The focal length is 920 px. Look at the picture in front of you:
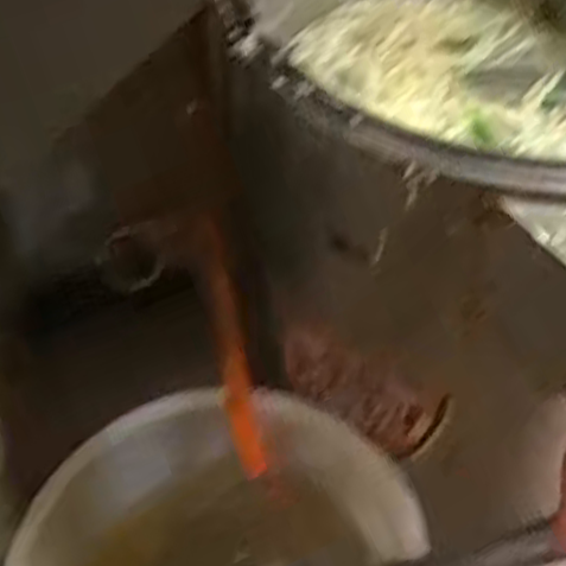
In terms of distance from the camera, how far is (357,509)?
101.5 cm

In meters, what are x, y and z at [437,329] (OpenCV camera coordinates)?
(0.126, 0.038, 0.738)

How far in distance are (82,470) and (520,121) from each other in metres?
0.560

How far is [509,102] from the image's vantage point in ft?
3.057

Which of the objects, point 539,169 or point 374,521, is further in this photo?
point 374,521

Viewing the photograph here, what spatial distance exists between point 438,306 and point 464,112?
11.65 inches

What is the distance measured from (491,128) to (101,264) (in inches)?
20.30

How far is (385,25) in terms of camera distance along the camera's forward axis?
1.010m

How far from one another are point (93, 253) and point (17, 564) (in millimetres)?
365

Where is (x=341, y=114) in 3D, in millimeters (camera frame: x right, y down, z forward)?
(43, -124, 678)

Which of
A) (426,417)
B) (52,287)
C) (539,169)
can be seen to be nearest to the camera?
(539,169)

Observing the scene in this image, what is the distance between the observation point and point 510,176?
64.2 centimetres

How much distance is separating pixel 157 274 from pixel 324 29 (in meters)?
0.424

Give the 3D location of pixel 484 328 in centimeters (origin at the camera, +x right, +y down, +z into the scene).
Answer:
(16.6, 3.7, 74.5)

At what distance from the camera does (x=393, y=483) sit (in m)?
1.015

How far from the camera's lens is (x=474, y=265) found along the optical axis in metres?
0.707

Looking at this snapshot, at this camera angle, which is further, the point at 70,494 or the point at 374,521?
the point at 374,521

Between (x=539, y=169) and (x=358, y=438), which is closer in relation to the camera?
(x=539, y=169)

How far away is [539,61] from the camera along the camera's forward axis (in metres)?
0.971

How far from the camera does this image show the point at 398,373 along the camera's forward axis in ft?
2.646

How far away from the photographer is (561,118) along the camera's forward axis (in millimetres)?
929

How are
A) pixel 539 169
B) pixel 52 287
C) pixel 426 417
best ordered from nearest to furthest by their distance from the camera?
pixel 539 169, pixel 426 417, pixel 52 287

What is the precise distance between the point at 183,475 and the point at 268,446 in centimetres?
10.4
